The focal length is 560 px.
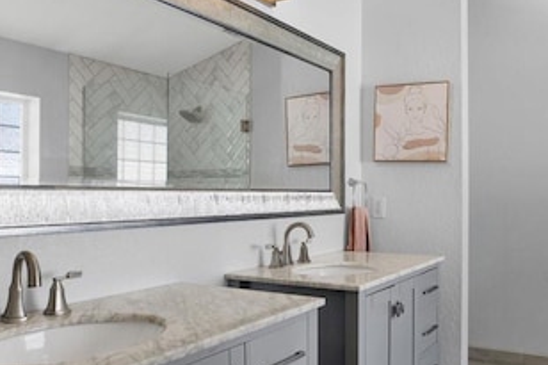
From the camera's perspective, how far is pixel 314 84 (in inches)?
105

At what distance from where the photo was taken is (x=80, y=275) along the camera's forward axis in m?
1.53

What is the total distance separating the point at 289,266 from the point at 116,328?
1.01 meters

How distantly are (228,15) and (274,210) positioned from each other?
2.64ft

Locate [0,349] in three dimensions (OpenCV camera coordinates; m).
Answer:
(-0.59, 0.37, 1.28)

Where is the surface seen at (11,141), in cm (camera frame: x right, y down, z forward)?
(-63, -10, 145)

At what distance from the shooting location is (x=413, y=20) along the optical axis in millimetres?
2951

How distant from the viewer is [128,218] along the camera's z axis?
5.67ft

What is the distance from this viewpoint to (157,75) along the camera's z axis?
6.09 feet

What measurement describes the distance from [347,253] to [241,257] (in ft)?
2.38

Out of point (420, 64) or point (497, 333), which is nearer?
point (420, 64)

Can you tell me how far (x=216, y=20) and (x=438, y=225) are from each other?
155cm

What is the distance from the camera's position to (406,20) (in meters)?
2.97

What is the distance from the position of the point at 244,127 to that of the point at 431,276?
3.53ft

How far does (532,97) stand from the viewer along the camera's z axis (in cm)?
351

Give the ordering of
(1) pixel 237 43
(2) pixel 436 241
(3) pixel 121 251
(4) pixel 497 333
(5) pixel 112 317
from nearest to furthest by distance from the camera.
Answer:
1. (5) pixel 112 317
2. (3) pixel 121 251
3. (1) pixel 237 43
4. (2) pixel 436 241
5. (4) pixel 497 333

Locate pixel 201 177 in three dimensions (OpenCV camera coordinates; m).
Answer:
(-0.24, -0.02, 2.00)

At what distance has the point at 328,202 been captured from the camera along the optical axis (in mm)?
2747

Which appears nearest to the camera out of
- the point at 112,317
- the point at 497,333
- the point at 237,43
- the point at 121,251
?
the point at 112,317

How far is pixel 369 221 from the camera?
302 cm

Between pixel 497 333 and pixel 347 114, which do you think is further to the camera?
pixel 497 333

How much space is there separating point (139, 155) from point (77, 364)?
839mm

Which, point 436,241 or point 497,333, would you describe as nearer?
point 436,241
